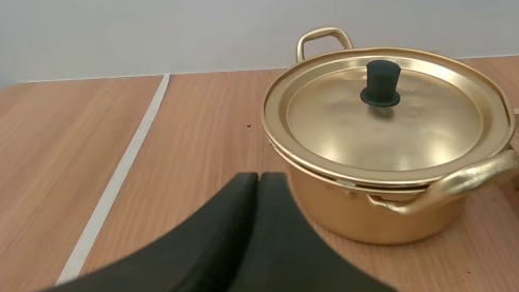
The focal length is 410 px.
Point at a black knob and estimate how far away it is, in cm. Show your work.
Pixel: (381, 83)
Opposite edges: (379, 108), (381, 60)
Size in the image = sqrt((381 - 379)^2 + (108 - 60)^2) = 48 px
Real size: about 3.3 cm
Depth = focal length * real size / size in the image = 410 * 3.3 / 48 = 28.2 cm
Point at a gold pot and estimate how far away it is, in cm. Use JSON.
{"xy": [392, 153], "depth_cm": 24.4}
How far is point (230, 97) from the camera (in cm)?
44.7
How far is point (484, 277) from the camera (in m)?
0.249
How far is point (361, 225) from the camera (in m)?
0.257
